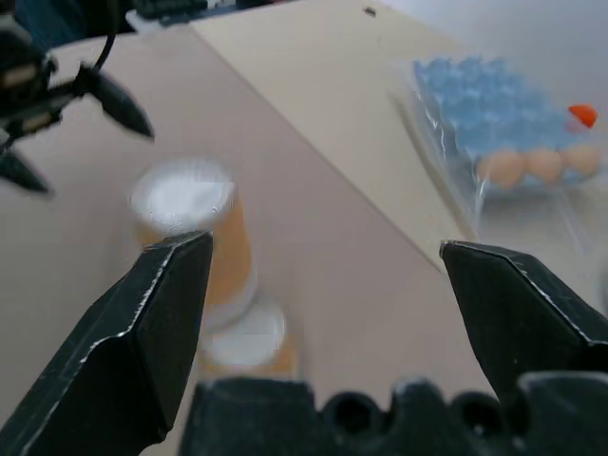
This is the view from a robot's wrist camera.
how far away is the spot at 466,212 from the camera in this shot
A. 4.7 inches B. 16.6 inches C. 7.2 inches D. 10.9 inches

B

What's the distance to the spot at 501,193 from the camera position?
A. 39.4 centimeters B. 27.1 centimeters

A

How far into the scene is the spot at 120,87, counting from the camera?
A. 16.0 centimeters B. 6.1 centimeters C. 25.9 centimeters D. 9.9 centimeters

C

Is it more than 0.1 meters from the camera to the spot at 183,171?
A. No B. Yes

B

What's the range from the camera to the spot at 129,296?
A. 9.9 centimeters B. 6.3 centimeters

B

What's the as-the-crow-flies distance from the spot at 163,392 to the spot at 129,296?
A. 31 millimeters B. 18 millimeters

B

